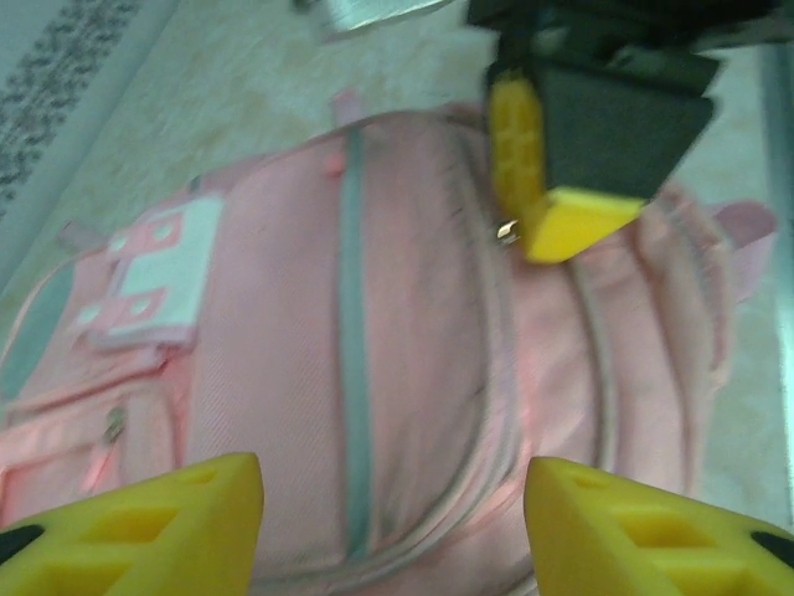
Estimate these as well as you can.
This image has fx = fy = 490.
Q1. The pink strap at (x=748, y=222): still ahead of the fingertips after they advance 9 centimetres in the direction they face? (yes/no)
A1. yes

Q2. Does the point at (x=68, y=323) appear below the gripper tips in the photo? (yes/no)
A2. No.

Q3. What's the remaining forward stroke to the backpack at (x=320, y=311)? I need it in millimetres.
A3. 115 millimetres or so.

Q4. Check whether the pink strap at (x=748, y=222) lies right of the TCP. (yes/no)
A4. yes

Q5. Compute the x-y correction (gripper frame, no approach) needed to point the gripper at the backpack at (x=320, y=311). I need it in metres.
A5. It's 0.031 metres to the left and 0.023 metres down.

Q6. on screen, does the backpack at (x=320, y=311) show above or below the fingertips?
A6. In the picture, the backpack at (x=320, y=311) is above the fingertips.

